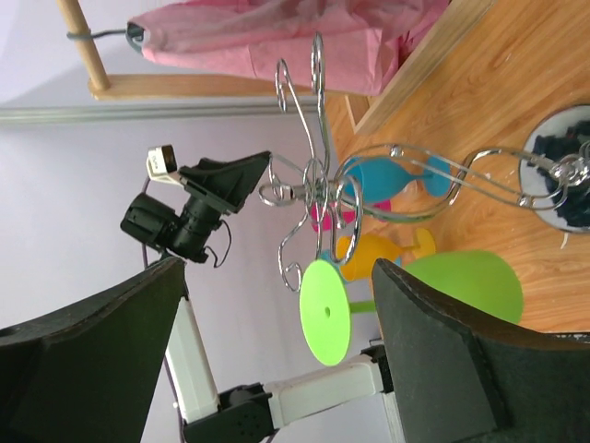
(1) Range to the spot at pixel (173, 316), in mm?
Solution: 137 mm
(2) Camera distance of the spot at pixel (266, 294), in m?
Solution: 0.947 m
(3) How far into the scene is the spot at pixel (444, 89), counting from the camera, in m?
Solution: 0.593 m
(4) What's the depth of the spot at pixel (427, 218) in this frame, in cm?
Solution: 31.1 cm
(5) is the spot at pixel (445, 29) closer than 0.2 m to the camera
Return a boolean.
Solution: False
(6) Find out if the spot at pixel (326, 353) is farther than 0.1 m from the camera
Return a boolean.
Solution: True
